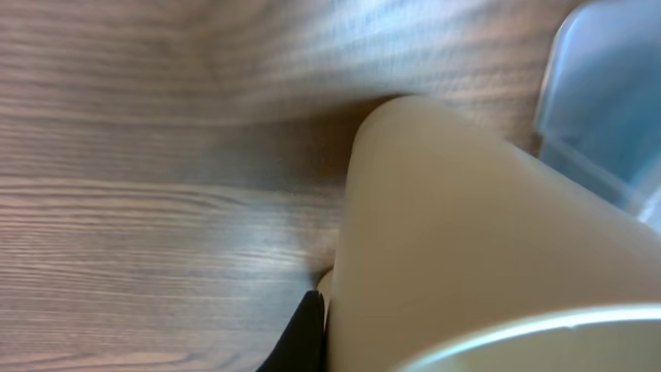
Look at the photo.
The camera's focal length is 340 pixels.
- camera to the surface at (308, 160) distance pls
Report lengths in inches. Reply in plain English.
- The surface at (308, 160) appears at a camera distance of 8.7 inches.
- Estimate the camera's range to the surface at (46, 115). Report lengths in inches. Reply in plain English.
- Seen from the camera, the surface at (46, 115) lies at a depth of 7.8 inches.
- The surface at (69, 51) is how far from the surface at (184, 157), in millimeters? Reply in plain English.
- Measured in 3D, the distance from the surface at (184, 157) to the surface at (69, 51) is 82 millimeters.
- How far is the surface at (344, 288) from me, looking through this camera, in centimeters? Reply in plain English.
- The distance between the lens and the surface at (344, 288) is 8.1 centimeters.
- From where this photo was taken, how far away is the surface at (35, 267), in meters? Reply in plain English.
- Looking through the camera, the surface at (35, 267) is about 0.242 meters away.
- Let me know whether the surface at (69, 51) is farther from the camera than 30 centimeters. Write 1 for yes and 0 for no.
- 0
